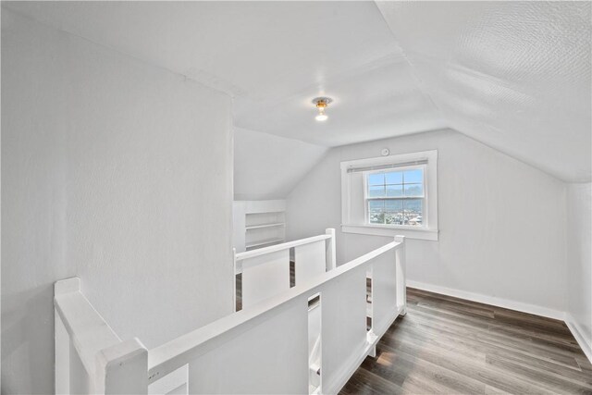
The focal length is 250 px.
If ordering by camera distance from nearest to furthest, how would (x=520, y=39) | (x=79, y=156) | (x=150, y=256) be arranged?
1. (x=520, y=39)
2. (x=79, y=156)
3. (x=150, y=256)

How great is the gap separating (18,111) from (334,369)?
6.46ft

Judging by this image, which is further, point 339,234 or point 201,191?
point 339,234

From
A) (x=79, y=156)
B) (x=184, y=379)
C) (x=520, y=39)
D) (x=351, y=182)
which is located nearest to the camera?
(x=520, y=39)

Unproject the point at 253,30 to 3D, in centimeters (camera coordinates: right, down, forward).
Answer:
(-20, -80, 118)

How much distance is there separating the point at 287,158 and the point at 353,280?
2.51 meters

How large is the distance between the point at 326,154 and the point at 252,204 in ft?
5.07

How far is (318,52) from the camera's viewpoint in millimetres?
1379

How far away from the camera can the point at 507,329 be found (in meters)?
2.24

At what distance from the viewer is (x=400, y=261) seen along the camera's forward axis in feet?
8.02

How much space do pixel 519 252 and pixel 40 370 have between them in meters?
3.82

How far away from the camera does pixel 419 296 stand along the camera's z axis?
118 inches

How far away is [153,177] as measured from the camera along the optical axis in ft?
4.83

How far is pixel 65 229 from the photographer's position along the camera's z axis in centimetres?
116

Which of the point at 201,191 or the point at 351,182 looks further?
the point at 351,182

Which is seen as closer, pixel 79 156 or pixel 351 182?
pixel 79 156

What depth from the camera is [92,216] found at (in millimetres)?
1248

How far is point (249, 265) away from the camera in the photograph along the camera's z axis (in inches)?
86.2

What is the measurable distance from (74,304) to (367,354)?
1.74 metres

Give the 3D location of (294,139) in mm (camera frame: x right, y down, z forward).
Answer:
(-19, -816, 3451)

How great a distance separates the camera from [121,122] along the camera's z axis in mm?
1354

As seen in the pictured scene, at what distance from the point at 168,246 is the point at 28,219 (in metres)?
0.63

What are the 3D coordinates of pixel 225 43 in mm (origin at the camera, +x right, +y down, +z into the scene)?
(-374, -812, 1303)
